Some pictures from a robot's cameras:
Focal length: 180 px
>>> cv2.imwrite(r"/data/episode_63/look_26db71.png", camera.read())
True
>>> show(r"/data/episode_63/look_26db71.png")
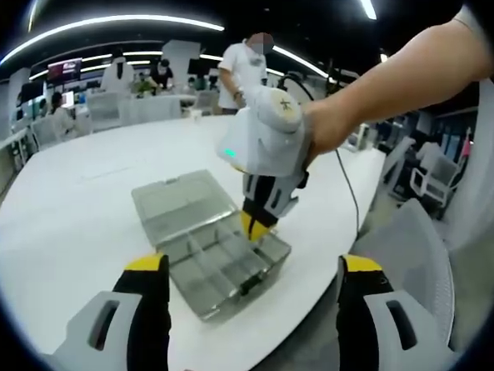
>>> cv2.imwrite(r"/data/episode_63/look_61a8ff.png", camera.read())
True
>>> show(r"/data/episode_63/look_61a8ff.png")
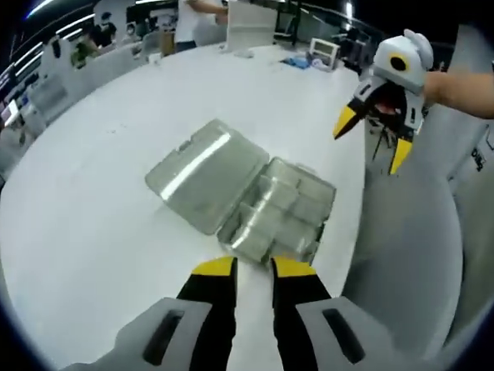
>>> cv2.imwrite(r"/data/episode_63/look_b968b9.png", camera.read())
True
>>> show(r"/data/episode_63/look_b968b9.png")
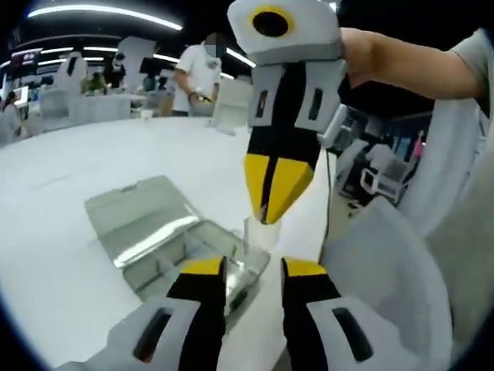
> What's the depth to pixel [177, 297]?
approximately 62 mm
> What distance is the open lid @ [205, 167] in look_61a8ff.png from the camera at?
approximately 256 mm
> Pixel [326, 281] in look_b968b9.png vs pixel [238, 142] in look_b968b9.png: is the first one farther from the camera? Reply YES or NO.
NO
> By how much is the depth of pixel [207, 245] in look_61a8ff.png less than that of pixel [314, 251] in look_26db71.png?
66 mm
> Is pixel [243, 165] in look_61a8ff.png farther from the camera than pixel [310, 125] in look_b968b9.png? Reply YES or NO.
YES
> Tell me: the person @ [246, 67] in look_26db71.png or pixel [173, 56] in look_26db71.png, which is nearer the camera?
the person @ [246, 67] in look_26db71.png
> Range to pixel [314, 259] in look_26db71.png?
approximately 287 mm
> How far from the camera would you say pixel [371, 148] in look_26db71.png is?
approximately 1275 mm
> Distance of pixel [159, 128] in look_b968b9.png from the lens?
approximately 854 mm
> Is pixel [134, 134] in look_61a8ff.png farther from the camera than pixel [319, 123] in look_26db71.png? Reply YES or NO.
YES
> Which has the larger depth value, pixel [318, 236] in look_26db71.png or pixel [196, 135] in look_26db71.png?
pixel [196, 135] in look_26db71.png
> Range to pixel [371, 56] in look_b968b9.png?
approximately 107 mm
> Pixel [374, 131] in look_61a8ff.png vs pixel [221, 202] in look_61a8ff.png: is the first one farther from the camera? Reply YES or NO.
YES
